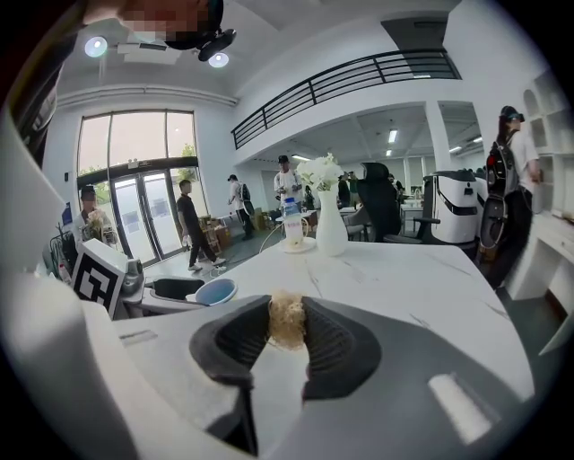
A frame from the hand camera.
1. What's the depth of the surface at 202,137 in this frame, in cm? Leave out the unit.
321.4
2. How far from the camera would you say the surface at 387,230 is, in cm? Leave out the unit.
96.6
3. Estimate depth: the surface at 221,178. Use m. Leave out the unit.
3.866
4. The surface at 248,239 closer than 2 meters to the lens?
no
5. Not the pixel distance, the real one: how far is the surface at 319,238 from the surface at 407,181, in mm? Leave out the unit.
6834
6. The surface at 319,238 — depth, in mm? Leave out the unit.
419
